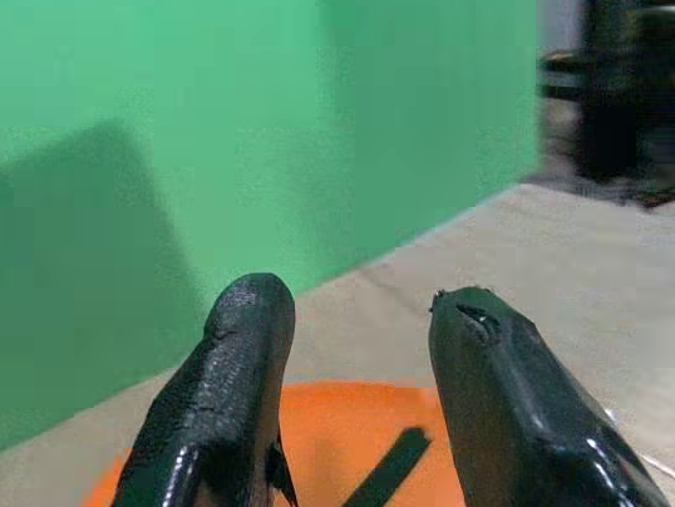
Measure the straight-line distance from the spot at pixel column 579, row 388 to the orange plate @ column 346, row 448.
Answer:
24.5 centimeters.
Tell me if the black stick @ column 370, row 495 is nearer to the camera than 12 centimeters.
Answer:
No.
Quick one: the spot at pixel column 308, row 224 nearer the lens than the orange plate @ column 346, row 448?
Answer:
No.
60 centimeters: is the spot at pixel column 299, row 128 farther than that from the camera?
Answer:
No.
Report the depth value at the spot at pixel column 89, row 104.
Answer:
31.6 centimeters.
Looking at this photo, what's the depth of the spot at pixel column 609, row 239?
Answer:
43.8 centimeters.
